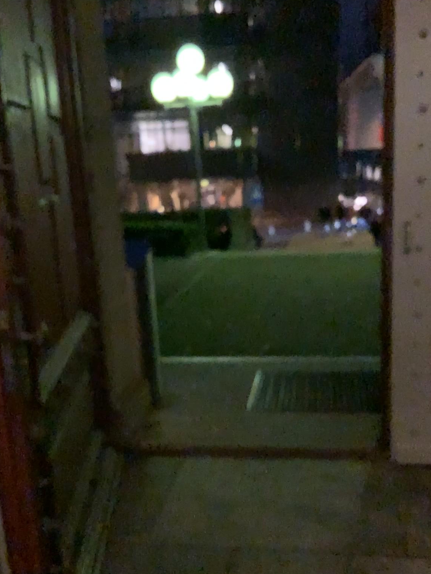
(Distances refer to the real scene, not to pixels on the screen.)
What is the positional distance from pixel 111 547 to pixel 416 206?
1.95m

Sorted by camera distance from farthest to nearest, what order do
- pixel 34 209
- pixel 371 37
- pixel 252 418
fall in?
pixel 252 418 → pixel 371 37 → pixel 34 209

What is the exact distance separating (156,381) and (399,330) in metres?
2.01

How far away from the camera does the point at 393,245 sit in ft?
9.26

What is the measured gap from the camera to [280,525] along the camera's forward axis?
8.29 feet

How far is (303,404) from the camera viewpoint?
3723 mm

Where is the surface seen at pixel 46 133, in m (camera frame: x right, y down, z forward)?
(-0.57, -0.51, 2.07)

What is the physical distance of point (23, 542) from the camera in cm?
175

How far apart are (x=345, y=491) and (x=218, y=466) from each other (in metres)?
0.65

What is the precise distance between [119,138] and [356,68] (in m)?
1.41

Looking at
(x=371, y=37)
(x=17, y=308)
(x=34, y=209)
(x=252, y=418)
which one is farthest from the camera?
(x=252, y=418)

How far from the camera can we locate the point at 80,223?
2.84m

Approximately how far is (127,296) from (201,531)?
1531mm

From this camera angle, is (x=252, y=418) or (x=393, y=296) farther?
(x=252, y=418)

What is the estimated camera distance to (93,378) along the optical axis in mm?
3221

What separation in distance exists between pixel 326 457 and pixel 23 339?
1.86m

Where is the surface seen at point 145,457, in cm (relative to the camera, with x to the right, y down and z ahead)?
(-36, 88, 317)

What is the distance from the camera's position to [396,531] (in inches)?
95.7

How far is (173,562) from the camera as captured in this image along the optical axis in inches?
92.1

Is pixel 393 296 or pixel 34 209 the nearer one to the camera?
pixel 34 209

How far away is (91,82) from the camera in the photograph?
3135 mm

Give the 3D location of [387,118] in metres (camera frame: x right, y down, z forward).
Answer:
(0.77, -0.75, 2.73)
